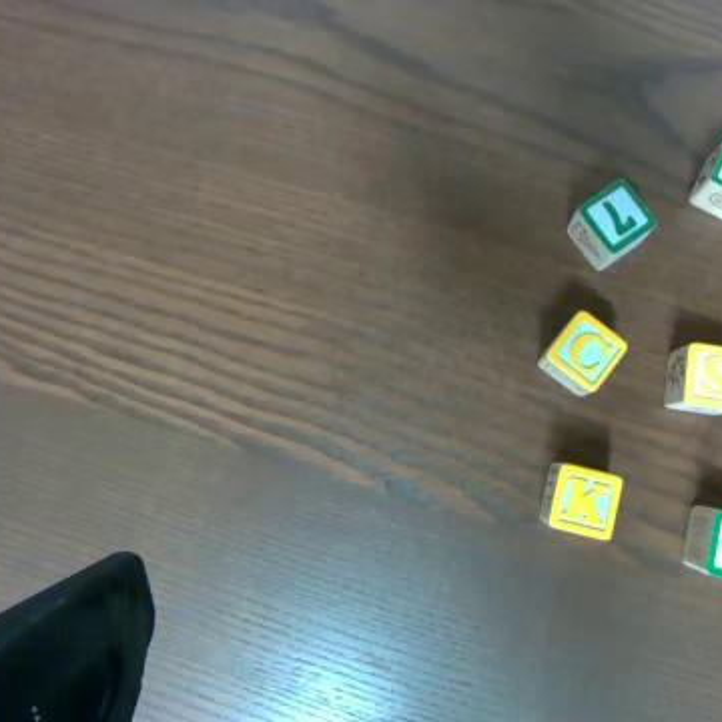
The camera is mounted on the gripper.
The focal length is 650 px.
1. right or left: which way should the yellowish cube @ x=582, y=357 be moved, in this photo, to come into line with the gripper?
left
2. Would the fingertips stop short of being level with the yellowish cube @ x=582, y=357 if the gripper moved 100 mm the way it points?
yes
